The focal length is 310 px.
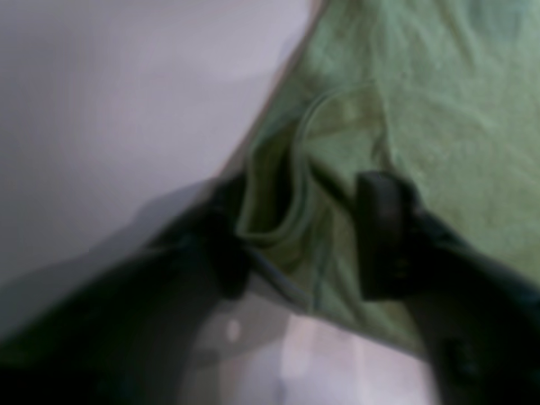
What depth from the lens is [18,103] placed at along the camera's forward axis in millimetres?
108

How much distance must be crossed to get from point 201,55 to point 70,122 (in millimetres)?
53

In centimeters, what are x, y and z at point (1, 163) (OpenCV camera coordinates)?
(-8.1, -1.2, 10.4)

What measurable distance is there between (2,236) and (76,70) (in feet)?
0.192

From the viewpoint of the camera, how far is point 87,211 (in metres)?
0.109

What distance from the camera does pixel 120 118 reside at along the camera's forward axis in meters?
0.116

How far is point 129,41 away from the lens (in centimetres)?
12.0

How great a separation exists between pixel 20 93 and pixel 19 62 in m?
0.010

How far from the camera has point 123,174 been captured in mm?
114

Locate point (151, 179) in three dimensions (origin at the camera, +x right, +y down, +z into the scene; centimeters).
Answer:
(-4.2, -0.8, 11.6)

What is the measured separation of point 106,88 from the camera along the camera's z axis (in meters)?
0.116

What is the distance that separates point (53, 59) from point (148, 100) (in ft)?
0.099

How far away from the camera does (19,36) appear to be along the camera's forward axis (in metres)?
0.110

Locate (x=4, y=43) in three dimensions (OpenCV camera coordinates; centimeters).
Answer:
(-8.4, -5.1, 10.8)

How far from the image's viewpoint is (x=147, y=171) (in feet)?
0.381

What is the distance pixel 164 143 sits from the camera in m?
0.119

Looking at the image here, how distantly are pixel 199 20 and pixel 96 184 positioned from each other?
0.076 metres

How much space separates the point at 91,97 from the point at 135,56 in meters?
0.022
